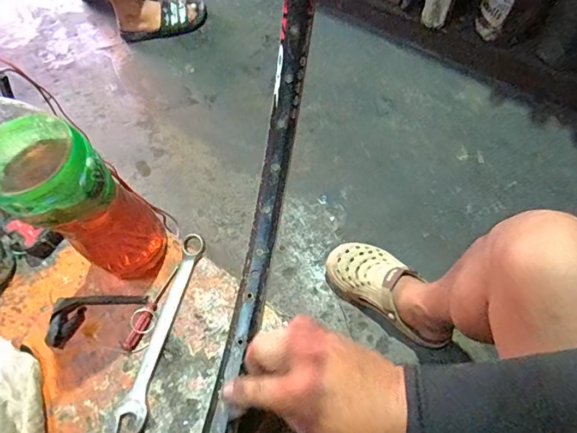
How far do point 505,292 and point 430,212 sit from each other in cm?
59.1

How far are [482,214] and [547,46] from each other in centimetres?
46.2

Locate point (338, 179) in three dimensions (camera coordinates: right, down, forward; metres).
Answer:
(0.126, -0.095, 1.047)

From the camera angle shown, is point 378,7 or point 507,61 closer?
point 507,61

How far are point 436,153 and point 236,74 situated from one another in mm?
600

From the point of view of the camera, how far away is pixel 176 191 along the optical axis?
106.9cm

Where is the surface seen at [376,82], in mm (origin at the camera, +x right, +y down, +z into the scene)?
(253, -383, 1169)

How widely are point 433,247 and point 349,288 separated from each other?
0.773ft

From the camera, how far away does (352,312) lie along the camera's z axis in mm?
911

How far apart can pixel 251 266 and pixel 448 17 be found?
1.005 metres

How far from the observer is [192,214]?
1037mm

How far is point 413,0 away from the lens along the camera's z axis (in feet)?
3.742

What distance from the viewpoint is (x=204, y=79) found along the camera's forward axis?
1212 millimetres

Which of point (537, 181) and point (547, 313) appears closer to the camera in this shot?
point (547, 313)

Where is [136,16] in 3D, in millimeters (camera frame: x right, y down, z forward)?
(-463, -611, 1257)

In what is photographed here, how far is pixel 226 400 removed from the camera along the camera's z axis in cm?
38.1

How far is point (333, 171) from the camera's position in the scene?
1055mm

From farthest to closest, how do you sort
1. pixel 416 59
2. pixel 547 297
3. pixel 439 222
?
pixel 416 59 → pixel 439 222 → pixel 547 297

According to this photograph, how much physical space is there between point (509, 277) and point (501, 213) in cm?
64.5

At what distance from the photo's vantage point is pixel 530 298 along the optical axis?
1.291 feet

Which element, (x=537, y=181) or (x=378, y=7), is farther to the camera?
(x=378, y=7)

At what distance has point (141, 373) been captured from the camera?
438mm

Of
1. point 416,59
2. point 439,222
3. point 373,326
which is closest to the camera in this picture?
point 373,326
